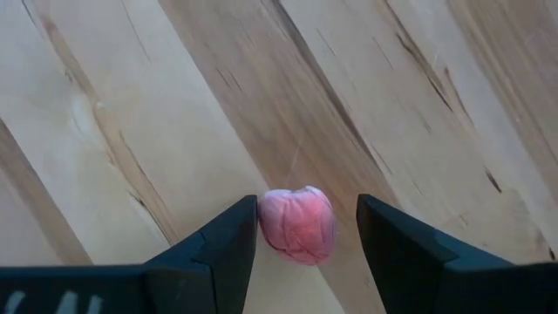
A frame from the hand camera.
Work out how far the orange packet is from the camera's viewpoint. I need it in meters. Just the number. not in view
How far back from the lens is the small pink fruit? I need it in meters. Just the number. 0.108
What's the depth to the spot at 69,54? I need it in meters. Just the number. 0.122
Find the depth of the spot at 286,288. I need it in meters. Just the number. 0.123
